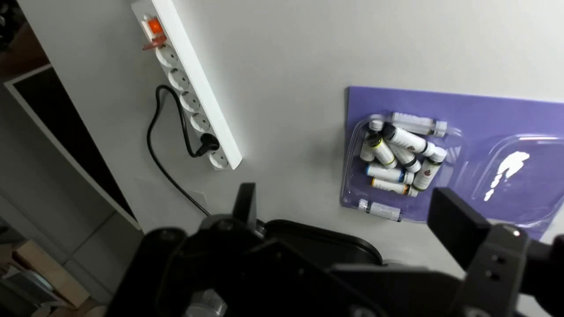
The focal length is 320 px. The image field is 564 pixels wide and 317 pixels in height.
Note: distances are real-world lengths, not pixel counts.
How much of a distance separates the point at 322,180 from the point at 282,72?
22.2 centimetres

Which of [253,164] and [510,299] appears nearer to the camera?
[510,299]

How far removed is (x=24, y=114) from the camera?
48.24 inches

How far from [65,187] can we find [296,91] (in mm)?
1133

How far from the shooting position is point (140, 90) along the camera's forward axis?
2.091 ft

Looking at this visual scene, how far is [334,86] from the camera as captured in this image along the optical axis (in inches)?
19.61

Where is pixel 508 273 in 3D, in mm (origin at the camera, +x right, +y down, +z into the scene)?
(60, 30, 87)

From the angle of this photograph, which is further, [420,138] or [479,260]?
[420,138]

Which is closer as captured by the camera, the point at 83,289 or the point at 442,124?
the point at 442,124

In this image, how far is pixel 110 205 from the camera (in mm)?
1359

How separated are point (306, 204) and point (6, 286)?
4.007 feet

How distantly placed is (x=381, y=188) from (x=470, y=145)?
5.87 inches

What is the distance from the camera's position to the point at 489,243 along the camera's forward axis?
10.1cm

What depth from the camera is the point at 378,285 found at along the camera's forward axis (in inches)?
3.53

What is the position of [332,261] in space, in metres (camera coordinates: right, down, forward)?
(0.099, 0.208, 0.664)

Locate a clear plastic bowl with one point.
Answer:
(345,175)

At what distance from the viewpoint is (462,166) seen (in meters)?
0.503

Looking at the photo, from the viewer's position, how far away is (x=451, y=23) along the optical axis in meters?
0.399
